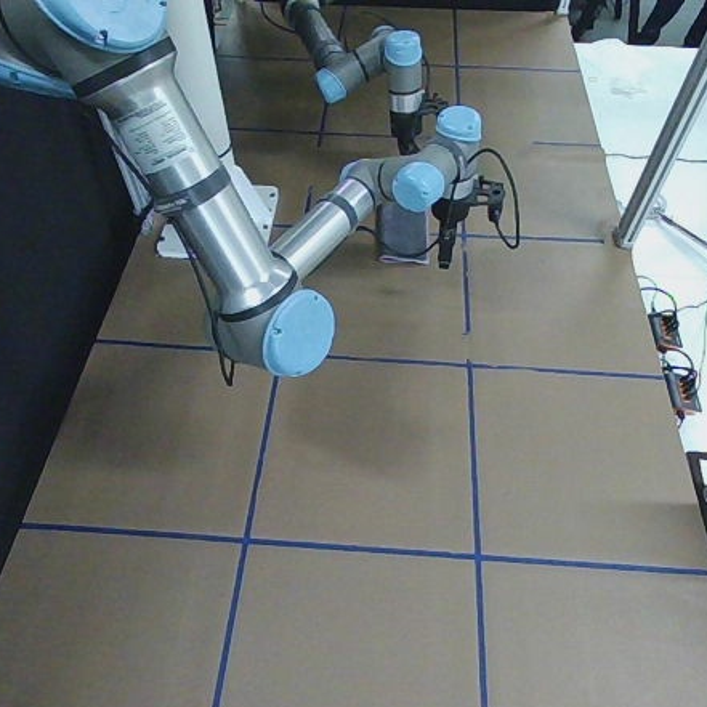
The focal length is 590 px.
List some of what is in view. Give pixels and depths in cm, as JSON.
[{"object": "aluminium frame post", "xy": [690, 105], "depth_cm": 112.9}]
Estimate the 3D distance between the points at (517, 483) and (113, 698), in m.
0.74
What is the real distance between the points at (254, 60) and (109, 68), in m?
1.57
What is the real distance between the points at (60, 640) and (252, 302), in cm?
64.1
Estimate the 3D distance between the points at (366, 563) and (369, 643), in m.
0.13
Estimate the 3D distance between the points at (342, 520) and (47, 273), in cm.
79.8
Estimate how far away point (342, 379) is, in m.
1.22
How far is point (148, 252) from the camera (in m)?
1.43
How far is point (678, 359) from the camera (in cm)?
136.1
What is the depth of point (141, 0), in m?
0.56
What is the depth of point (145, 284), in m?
1.36
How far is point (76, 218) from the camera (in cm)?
132.2
